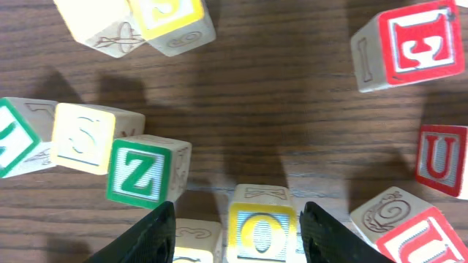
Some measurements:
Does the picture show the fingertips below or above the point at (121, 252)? Above
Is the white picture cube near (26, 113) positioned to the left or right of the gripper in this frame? Left
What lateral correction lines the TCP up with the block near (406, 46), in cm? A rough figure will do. Right by 7 cm
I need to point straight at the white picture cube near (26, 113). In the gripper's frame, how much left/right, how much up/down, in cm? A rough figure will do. Left by 10 cm, then up by 3 cm
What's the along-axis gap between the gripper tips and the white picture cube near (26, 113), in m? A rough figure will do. Around 0.04 m
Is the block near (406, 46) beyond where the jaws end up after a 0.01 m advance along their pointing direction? Yep
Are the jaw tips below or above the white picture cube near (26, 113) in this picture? Below
